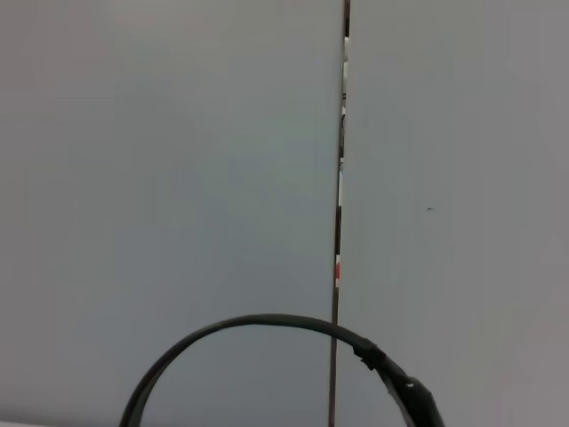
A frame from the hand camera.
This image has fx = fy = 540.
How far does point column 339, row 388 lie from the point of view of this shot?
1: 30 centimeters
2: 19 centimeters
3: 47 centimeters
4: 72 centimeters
3

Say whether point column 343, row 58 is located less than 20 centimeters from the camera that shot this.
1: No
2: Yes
1

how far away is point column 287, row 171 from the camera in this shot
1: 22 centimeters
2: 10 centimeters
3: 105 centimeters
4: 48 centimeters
4

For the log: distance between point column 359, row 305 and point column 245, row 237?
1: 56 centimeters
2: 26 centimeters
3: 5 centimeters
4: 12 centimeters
4

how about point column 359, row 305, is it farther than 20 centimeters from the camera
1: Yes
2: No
1

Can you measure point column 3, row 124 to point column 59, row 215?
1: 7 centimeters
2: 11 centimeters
2

